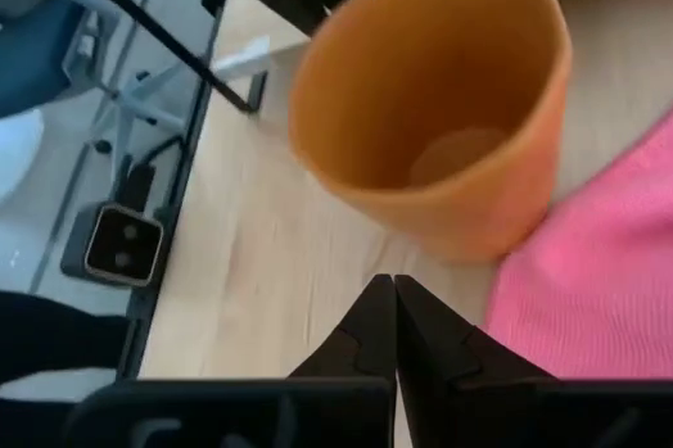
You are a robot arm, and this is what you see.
Q1. Work out where to send the fingers, relative to themselves, to reach the orange mug. Don't use digits.
A1. two centimetres right, four centimetres up, ten centimetres forward

Q2. the depth at the pink cloth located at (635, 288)? Don't use digits.
A2. fourteen centimetres

Q3. Would the gripper have to move left or right to meet the pink cloth?
A3. right

